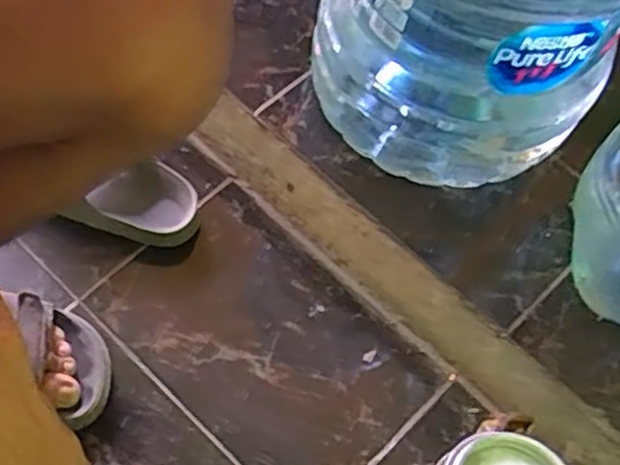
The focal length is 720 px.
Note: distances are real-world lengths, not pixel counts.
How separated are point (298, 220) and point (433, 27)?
9.88 inches

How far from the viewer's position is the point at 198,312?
0.686m

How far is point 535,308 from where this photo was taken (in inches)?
25.34

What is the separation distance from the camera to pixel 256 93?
2.344 feet

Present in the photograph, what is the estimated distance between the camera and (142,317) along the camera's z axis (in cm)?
67.3

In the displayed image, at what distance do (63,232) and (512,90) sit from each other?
42.1cm

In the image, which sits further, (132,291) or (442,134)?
(132,291)

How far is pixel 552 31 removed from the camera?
1.743 feet

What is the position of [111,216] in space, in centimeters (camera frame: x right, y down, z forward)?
(-19.6, -1.5, 69.5)

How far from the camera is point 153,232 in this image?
2.302 feet

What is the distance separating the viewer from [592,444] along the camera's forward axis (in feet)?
2.059

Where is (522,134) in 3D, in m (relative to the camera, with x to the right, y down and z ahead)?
(0.162, -0.073, 0.613)

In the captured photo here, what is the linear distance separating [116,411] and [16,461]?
1.147 ft

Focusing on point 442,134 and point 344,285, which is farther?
point 344,285

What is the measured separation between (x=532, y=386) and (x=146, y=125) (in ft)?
1.463

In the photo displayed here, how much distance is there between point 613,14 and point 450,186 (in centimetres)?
18.7

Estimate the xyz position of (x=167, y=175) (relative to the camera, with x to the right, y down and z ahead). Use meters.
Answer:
(-0.144, -0.055, 0.722)

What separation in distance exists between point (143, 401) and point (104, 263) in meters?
0.147

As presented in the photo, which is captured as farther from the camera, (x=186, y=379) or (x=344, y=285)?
(x=344, y=285)

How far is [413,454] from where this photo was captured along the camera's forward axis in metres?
0.648

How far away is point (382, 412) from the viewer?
0.666 meters
